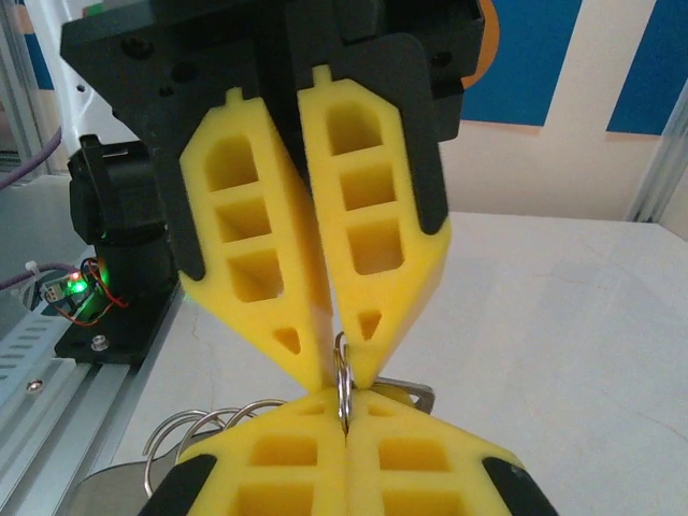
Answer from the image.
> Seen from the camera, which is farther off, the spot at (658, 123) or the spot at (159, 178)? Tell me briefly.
The spot at (658, 123), it's more distant.
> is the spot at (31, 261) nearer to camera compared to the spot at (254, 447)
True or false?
false
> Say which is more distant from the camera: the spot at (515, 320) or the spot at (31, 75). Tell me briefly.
It's the spot at (31, 75).
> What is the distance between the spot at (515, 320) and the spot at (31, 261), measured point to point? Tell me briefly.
~48.8 centimetres
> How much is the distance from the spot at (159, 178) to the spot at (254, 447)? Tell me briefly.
roughly 5.6 centimetres
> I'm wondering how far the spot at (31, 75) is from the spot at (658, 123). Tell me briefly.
Straight line: 95.7 centimetres.
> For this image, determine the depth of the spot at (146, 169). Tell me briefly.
Close to 32.9 centimetres.
